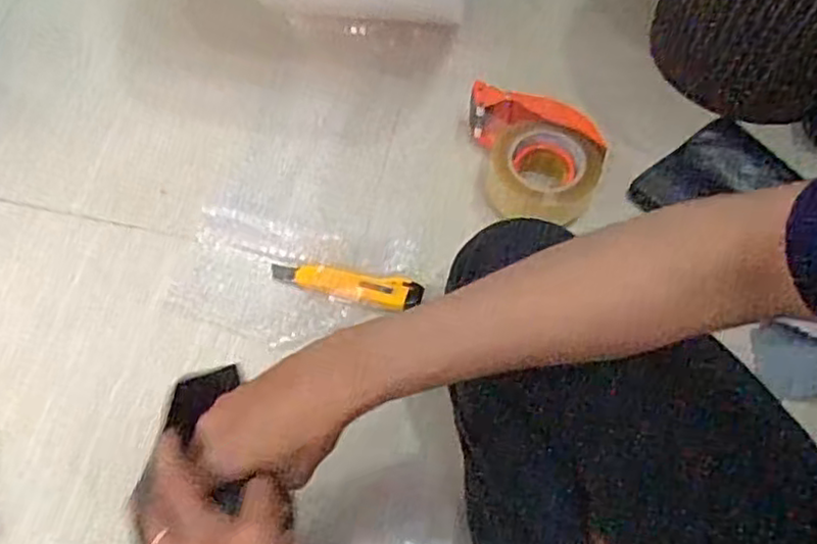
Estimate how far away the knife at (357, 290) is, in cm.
78.2
